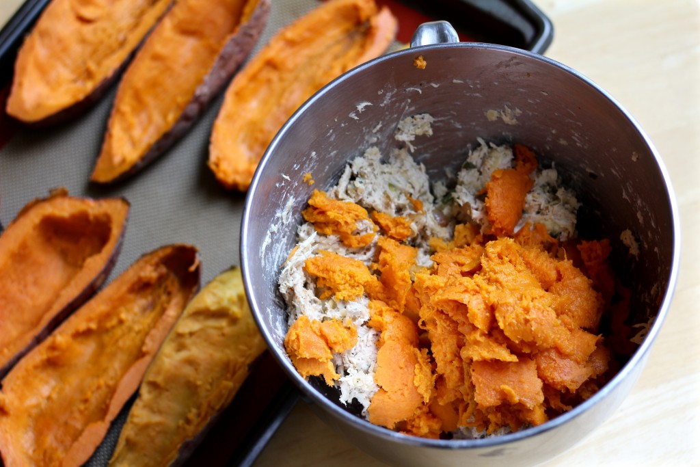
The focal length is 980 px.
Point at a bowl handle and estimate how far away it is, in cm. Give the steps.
Position in the image: (434, 33)
Edge pixels: (411, 37), (456, 31)
Apparent size = sqrt((456 - 411)^2 + (37 - 31)^2) = 45 px
True size ≈ 2.4 cm
Distance from the camera = focal length * true size / apparent size = 980 * 2.4 / 45 = 52.3 cm
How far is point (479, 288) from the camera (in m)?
0.490
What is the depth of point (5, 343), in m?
0.628
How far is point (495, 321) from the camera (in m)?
0.481
